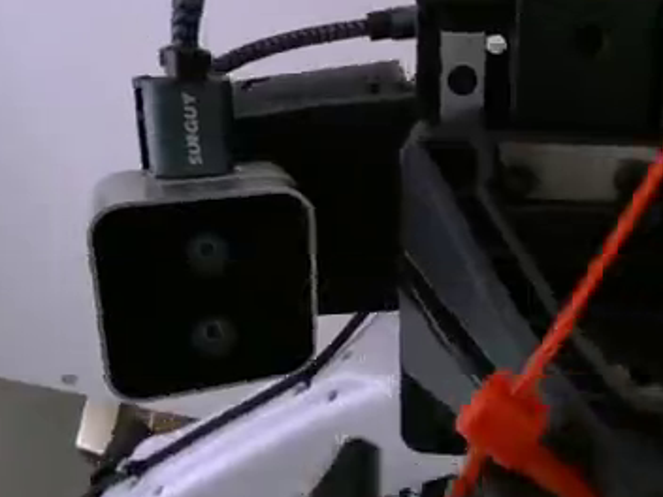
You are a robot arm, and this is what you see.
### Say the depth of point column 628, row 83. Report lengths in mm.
132 mm.

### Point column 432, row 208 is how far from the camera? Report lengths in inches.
Roughly 4.8 in from the viewpoint.

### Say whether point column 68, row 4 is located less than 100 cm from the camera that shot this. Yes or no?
yes

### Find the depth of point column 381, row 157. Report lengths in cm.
About 16.2 cm.

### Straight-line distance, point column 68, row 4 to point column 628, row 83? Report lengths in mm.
Around 807 mm.

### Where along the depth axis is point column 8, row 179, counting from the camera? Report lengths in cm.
Roughly 87.7 cm.

